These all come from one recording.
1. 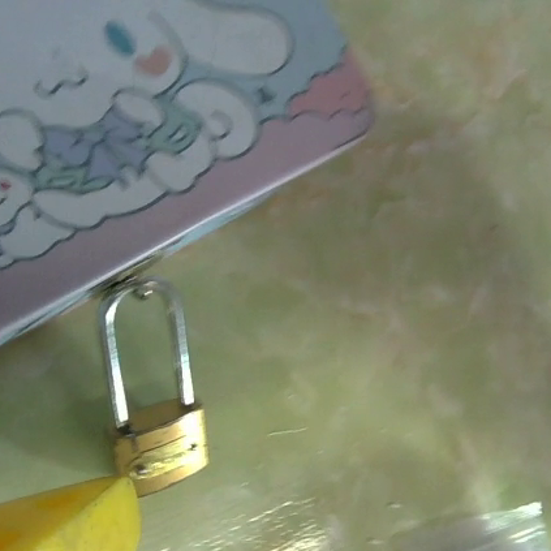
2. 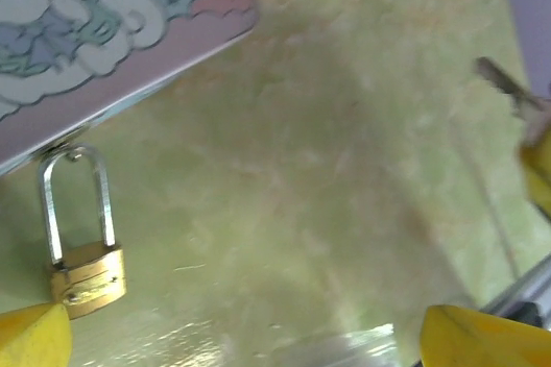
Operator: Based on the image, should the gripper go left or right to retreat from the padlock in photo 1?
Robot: right
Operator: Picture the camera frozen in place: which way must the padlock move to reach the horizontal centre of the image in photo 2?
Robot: right
